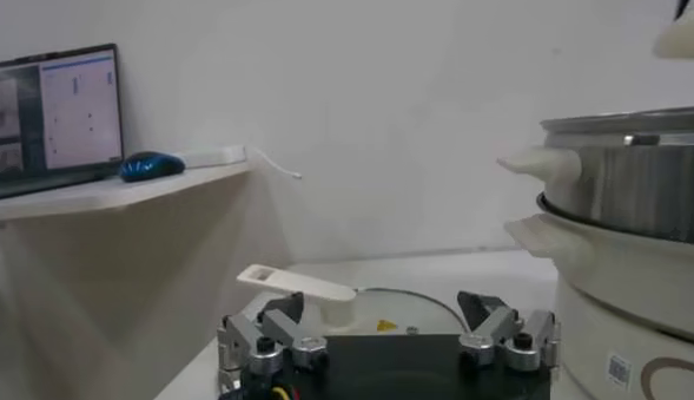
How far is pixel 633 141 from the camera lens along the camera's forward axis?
228mm

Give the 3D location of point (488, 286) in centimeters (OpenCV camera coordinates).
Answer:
(20.4, 12.4, 55.0)

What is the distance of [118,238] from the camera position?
0.91 m

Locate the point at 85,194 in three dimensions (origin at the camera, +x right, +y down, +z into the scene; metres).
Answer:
(-0.318, -0.007, 0.479)

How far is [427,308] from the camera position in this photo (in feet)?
1.64

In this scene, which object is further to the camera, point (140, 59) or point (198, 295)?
point (198, 295)

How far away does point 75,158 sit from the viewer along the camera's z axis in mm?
864

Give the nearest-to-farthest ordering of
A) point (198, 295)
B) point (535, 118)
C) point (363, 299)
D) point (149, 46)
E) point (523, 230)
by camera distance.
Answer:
point (523, 230)
point (363, 299)
point (535, 118)
point (149, 46)
point (198, 295)

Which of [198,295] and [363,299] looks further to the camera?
[198,295]

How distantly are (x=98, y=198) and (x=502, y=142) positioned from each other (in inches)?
23.38

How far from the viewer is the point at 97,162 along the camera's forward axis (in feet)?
2.79

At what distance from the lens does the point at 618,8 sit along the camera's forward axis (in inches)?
23.02

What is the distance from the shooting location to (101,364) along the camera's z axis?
3.263 ft

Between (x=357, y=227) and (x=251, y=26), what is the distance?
1.396ft

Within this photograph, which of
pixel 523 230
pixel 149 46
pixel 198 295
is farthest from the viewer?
pixel 198 295

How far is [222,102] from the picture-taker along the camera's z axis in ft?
2.56

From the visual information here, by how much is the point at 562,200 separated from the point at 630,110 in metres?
0.44

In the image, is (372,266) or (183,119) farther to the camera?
(183,119)

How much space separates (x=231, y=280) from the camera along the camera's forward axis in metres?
0.85

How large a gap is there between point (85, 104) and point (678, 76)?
110.7 centimetres

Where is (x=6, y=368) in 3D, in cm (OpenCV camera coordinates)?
(-79.0, 39.1, 91.0)

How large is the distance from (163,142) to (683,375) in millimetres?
876

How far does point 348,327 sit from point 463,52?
485mm
